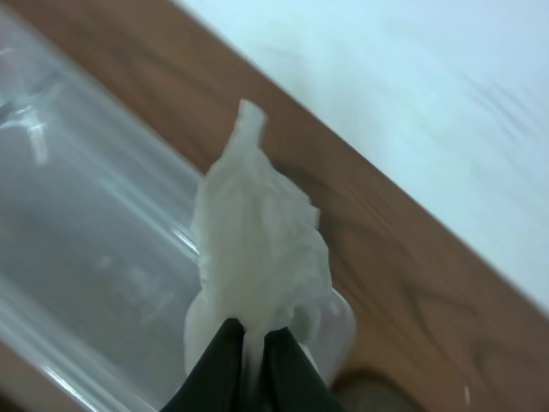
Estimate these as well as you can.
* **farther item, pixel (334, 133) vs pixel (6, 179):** Pixel (334, 133)
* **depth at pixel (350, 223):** 39.8 cm
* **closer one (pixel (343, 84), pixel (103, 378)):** Pixel (103, 378)
